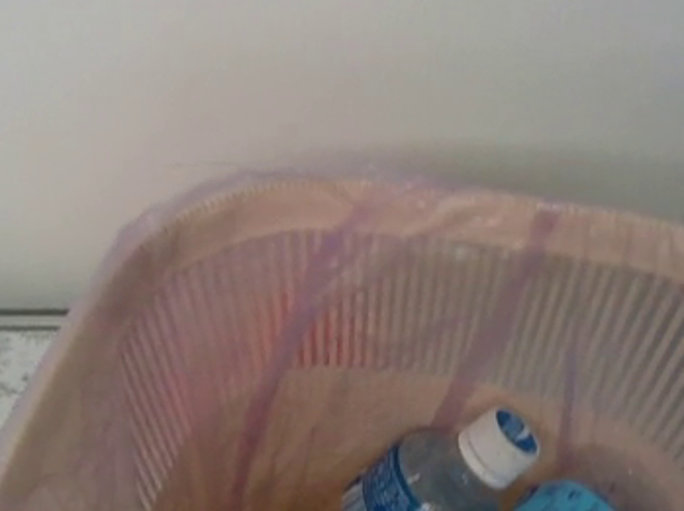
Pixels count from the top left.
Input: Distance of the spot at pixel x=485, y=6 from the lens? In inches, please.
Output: Around 19.8 inches.
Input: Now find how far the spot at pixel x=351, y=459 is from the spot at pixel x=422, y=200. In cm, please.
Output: Around 16.4 centimeters.
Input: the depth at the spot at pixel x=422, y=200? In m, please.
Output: Around 0.284 meters.
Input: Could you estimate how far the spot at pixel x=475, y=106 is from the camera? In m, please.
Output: Around 0.555 meters.
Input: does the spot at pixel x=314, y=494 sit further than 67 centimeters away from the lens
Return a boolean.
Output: False
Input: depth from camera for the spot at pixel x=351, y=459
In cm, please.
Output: Around 38.9 centimeters.
